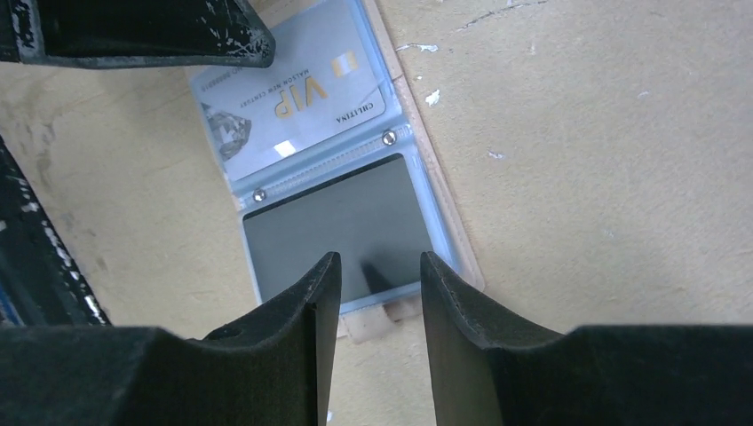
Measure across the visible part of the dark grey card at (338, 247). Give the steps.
Real size ≈ 5.7 cm
Edges: (319, 186), (355, 300)
Apparent size = √((355 − 319)² + (300 − 186)²) = 120 px
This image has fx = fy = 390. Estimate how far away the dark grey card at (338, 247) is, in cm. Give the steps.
Distance = focal length × real size / apparent size = 390 × 5.7 / 120 = 18.5 cm
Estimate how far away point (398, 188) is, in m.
0.170
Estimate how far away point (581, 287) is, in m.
0.158
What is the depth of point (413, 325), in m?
0.180
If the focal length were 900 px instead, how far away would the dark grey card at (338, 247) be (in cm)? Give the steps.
Distance = focal length × real size / apparent size = 900 × 5.7 / 120 = 42.8 cm
